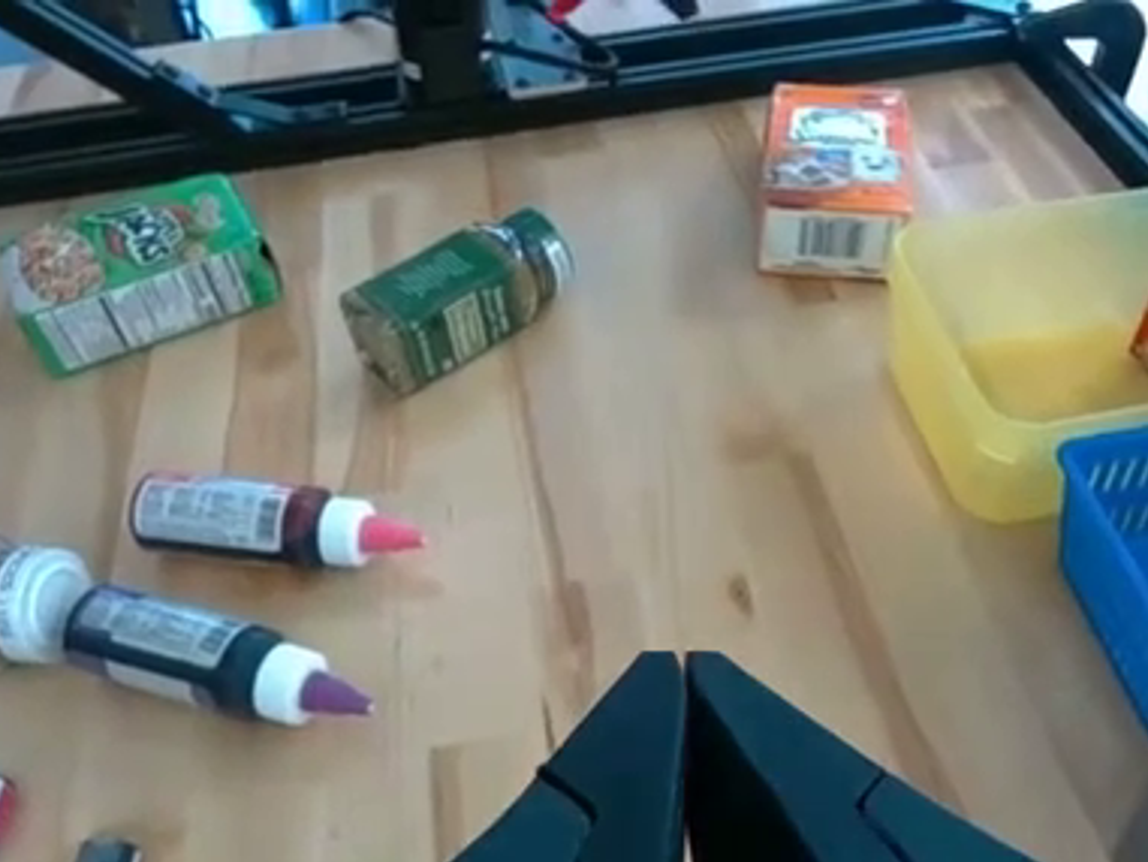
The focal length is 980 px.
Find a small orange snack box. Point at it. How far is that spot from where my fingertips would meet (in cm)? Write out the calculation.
Where the fingertips would meet: at (699, 703), depth ≈ 10.9 cm
Small orange snack box: at (836, 182), depth ≈ 48.6 cm
Ahead = object depth - fingertip depth = 48.6 - 10.9 = 37.7 cm
Right of the fingertips ≈ 10.5 cm
Down from the fingertips ≈ -19.5 cm
Total distance = √(ahead² + right² + down²) = √(37.7² + 10.5² + (-19.5)²) = 43.7 cm
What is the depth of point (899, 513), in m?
0.41
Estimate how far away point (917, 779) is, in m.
0.34
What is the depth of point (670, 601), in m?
0.39
